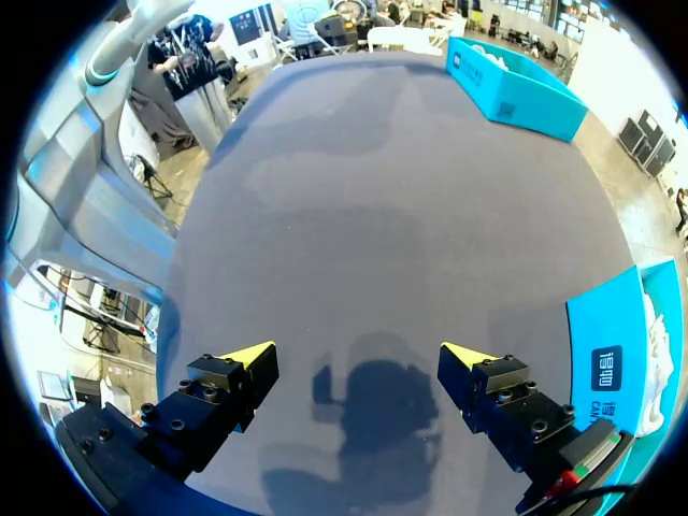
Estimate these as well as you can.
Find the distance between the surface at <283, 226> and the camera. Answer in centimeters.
around 30.5 centimeters
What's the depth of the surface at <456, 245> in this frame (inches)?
around 10.6 inches
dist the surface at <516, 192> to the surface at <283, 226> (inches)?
around 14.6 inches
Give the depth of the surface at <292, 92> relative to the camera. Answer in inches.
around 19.1 inches
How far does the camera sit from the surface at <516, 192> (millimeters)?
around 293 millimeters
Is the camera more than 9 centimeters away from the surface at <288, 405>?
yes
